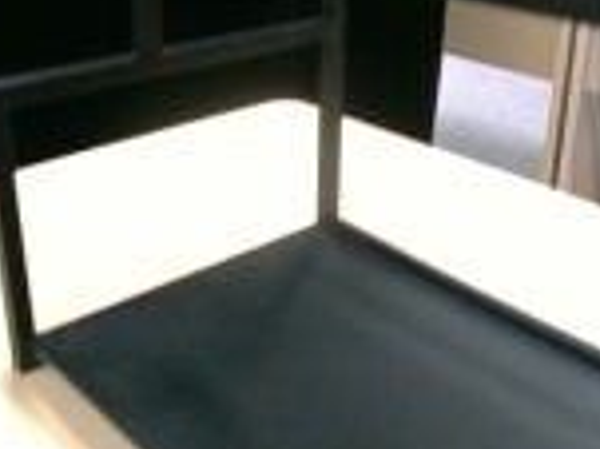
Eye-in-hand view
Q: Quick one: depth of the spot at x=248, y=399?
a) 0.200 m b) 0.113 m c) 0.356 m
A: c
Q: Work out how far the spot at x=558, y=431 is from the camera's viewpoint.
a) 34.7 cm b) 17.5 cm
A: a
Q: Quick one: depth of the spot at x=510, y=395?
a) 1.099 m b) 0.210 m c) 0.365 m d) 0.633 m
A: c
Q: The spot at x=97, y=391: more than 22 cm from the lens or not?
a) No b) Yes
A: b
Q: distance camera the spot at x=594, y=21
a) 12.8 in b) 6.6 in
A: a
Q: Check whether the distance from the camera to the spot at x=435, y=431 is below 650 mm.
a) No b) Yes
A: b
